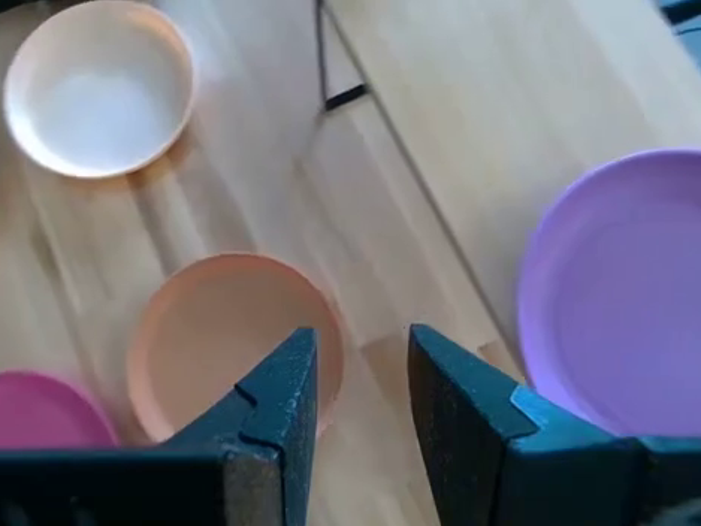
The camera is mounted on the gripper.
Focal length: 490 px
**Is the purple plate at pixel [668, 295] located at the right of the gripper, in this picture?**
Yes

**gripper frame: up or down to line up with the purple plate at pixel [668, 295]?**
Down

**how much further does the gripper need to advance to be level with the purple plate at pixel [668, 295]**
~6.4 inches

